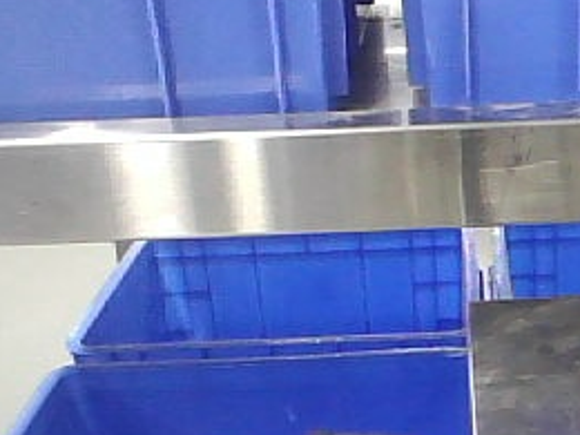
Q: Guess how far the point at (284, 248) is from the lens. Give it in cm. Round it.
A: 139 centimeters.
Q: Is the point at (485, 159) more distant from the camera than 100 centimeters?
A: No.
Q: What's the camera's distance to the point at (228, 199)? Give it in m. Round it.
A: 0.61 meters.
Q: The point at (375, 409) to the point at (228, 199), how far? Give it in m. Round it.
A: 0.53 meters.
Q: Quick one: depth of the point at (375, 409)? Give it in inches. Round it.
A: 43 inches.
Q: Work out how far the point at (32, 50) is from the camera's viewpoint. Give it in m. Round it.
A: 0.64 meters.
